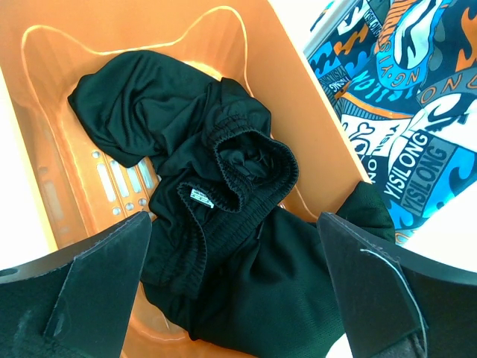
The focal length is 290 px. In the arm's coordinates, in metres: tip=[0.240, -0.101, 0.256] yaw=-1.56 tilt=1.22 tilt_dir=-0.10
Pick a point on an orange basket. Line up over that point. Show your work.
Orange basket: pixel (55, 41)
Where the gripper would land: (189, 251)
Gap right in the picture ≈ -0.157 m
Gap up in the picture ≈ 0.206 m
Picture right, in the arm's axes = (cos(yaw), sin(yaw)) = (cos(-1.56), sin(-1.56)) = (0.011, -1.000)
Picture up, in the arm's axes = (-sin(yaw), cos(yaw)) = (1.000, 0.011)
Move = gap right × picture right + gap up × picture up = -0.157 × (0.011, -1.000) + 0.206 × (1.000, 0.011) = (0.204, 0.159) m
Goal = tip + move = (0.240, -0.101) + (0.204, 0.159) = (0.444, 0.058) m
Length of the move = √(0.204² + 0.159²) = 0.259 m
Lined up before moving (within 0.02 m)? 0.259 ≥ 0.02, so no
